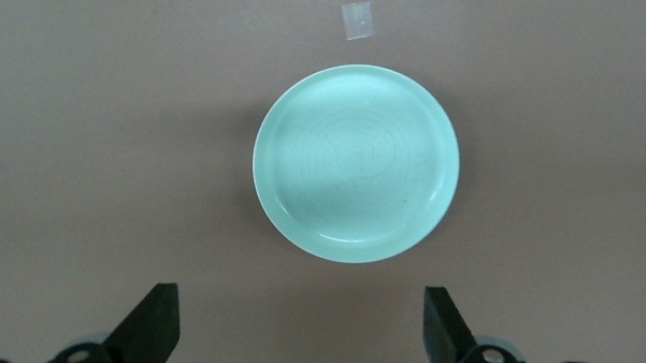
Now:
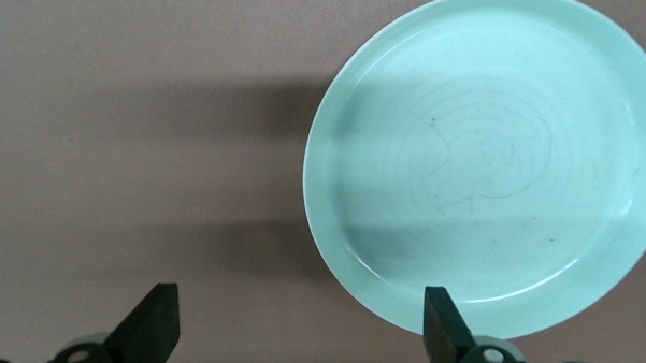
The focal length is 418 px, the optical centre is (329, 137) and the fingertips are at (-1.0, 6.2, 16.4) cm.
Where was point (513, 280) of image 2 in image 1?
[385, 226]
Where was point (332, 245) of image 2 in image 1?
[274, 210]
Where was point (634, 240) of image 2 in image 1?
[447, 197]
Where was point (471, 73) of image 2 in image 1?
[345, 108]
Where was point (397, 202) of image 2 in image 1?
[310, 182]
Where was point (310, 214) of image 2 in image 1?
[260, 193]
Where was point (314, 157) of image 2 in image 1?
[259, 160]
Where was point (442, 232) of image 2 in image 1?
[339, 200]
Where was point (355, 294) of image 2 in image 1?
[293, 241]
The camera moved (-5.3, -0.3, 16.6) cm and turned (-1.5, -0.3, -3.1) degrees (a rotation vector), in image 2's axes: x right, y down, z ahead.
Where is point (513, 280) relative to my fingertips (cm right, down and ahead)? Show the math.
Same point in image 1: (385, 226)
Lens distortion: small
Corrected for the turn = (385, 226) rotated by (1.5, 0.3, 3.1) degrees = (382, 218)
Disparity in x = 382 − 513 = -131 px
Pixels from centre = 382 − 329 = 53 px
Depth = (focal length × move right − pixels from centre × move ahead) ÷ disparity = (418 × (-5.3) − 53 × 16.6) ÷ (-131) = (-2215.4 − 879.8) ÷ (-131) = -3095.2 ÷ (-131) = 23.6 cm
Right of the camera = (x − centre x) × depth ÷ focal length = (513 − 329) × 23.6 ÷ 418 = 10.4 cm
Down from the camera = (y − centre y) × depth ÷ focal length = (280 − 137) × 23.6 ÷ 418 = 8.1 cm
From the fingertips = (right, down, depth) − fingertips = (10.4, 8.1, 23.6) − (-1.0, 6.2, 16.4) = (11.4, 1.9, 7.2) cm
Between the fingers? no
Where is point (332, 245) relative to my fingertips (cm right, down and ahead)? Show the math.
Same point in image 1: (274, 210)
Lens distortion: small
Corrected for the turn = (274, 210) rotated by (1.5, 0.3, 3.1) degrees = (273, 196)
Disparity in x = 273 − 332 = -59 px
Pixels from centre = 273 − 329 = -56 px
Depth = (focal length × move right − pixels from centre × move ahead) ÷ disparity = (418 × (-5.3) − (-56) × 16.6) ÷ (-59) = (-2215.4 − (-929.6)) ÷ (-59) = -1285.8 ÷ (-59) = 21.8 cm
Right of the camera = (x − centre x) × depth ÷ focal length = (332 − 329) × 21.8 ÷ 418 = 0.2 cm
Down from the camera = (y − centre y) × depth ÷ focal length = (245 − 137) × 21.8 ÷ 418 = 5.6 cm
From the fingertips = (right, down, depth) − fingertips = (0.2, 5.6, 21.8) − (-1.0, 6.2, 16.4) = (1.2, -0.6, 5.4) cm
Between the fingers? no
